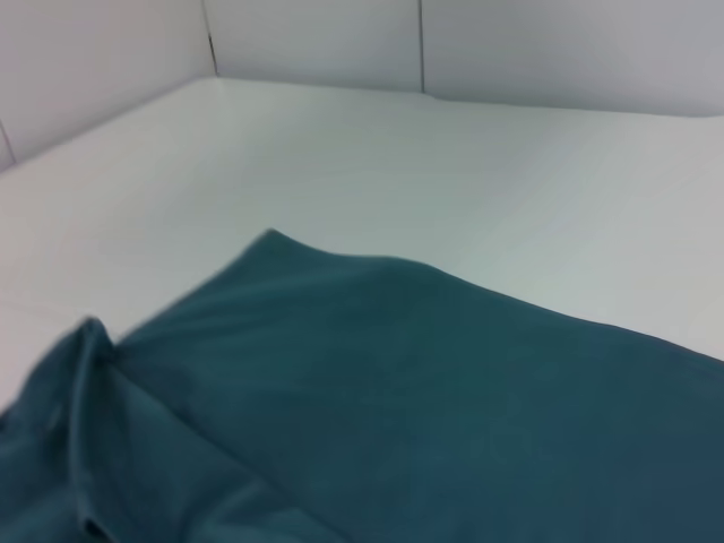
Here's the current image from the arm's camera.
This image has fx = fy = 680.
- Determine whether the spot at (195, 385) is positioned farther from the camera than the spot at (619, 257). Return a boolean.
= false
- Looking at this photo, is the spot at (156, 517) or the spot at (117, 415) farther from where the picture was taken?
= spot at (117, 415)
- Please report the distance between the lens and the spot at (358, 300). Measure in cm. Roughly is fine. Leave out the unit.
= 54
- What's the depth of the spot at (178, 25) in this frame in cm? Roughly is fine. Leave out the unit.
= 107
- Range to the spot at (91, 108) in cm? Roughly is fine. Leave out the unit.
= 97
